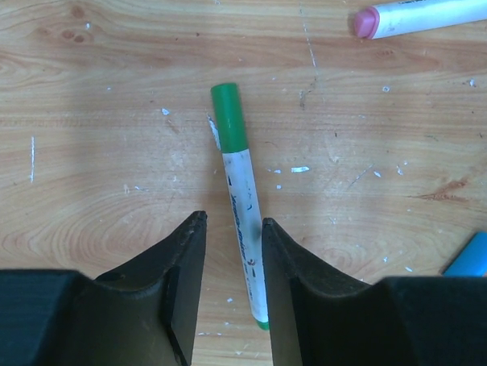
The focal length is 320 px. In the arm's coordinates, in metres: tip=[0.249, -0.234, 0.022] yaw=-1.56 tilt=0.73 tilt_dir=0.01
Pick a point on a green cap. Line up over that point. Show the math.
Green cap: pixel (229, 117)
Going straight down, the gripper lands at: (232, 222)
Error right in the picture ≈ -0.003 m
Error up in the picture ≈ 0.048 m
Picture right, in the arm's axes = (cos(yaw), sin(yaw)) = (cos(-1.56), sin(-1.56)) = (0.011, -1.000)
Picture up, in the arm's axes = (-sin(yaw), cos(yaw)) = (1.000, 0.011)
Move = error right · picture right + error up · picture up = -0.003 · (0.011, -1.000) + 0.048 · (1.000, 0.011) = (0.048, 0.004) m
Goal = tip + move = (0.249, -0.234) + (0.048, 0.004) = (0.297, -0.230) m
Length of the move = √(0.048² + 0.004²) = 0.048 m
Lined up to begin with (within 0.02 m)? 0.048 ≥ 0.02, so no
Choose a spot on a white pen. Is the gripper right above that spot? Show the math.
White pen: pixel (241, 214)
Going straight down, the gripper lands at: (232, 222)
Error right in the picture ≈ 0.004 m
Error up in the picture ≈ 0.004 m
Picture right, in the arm's axes = (cos(yaw), sin(yaw)) = (cos(-1.56), sin(-1.56)) = (0.011, -1.000)
Picture up, in the arm's axes = (-sin(yaw), cos(yaw)) = (1.000, 0.011)
Move = error right · picture right + error up · picture up = 0.004 · (0.011, -1.000) + 0.004 · (1.000, 0.011) = (0.004, -0.004) m
Goal = tip + move = (0.249, -0.234) + (0.004, -0.004) = (0.253, -0.238) m
Length of the move = √(0.004² + (-0.004)²) = 0.006 m
Lined up (within 0.02 m)? 0.006 < 0.02, so yes
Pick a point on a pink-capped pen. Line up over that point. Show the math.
Pink-capped pen: pixel (423, 15)
Going straight down, the gripper lands at: (232, 222)
Error right in the picture ≈ 0.078 m
Error up in the picture ≈ 0.092 m
Picture right, in the arm's axes = (cos(yaw), sin(yaw)) = (cos(-1.56), sin(-1.56)) = (0.011, -1.000)
Picture up, in the arm's axes = (-sin(yaw), cos(yaw)) = (1.000, 0.011)
Move = error right · picture right + error up · picture up = 0.078 · (0.011, -1.000) + 0.092 · (1.000, 0.011) = (0.093, -0.077) m
Goal = tip + move = (0.249, -0.234) + (0.093, -0.077) = (0.342, -0.311) m
Length of the move = √(0.093² + (-0.077)²) = 0.121 m
Lined up to begin with (within 0.02 m)? 0.121 ≥ 0.02, so no
